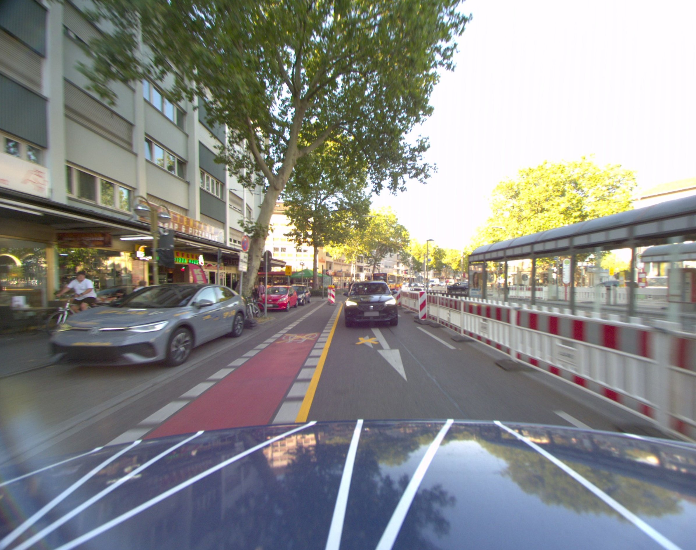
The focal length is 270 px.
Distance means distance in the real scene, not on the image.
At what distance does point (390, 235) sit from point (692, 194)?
135ft

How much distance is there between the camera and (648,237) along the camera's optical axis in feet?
15.7

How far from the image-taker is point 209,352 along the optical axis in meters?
6.81

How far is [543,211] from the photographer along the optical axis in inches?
1663

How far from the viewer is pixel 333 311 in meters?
16.1

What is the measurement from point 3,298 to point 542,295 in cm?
2637

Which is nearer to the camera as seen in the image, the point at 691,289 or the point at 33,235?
the point at 33,235

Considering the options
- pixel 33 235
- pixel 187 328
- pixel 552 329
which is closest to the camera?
pixel 552 329

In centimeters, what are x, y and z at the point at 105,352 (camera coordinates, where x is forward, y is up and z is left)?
(443, -125, 389)

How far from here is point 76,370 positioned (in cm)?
435

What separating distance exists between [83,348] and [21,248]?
8592mm

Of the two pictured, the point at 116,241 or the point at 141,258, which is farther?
the point at 141,258

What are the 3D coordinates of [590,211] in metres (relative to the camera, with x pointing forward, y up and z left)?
(40.53, 9.92, -38.42)

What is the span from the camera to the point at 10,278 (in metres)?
9.51

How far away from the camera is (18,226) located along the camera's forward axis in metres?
8.38

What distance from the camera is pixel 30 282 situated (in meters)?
9.44

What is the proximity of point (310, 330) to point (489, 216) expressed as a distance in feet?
161

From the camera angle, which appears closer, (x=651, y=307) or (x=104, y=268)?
(x=104, y=268)

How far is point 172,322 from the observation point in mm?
5212

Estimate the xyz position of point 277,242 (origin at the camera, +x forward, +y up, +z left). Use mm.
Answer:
(49878, 5749, 12849)

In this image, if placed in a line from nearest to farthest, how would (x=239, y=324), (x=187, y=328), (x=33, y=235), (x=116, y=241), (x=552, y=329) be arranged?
(x=552, y=329) → (x=187, y=328) → (x=239, y=324) → (x=33, y=235) → (x=116, y=241)

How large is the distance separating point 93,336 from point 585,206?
57.1 m

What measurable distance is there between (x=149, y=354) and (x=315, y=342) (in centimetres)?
401
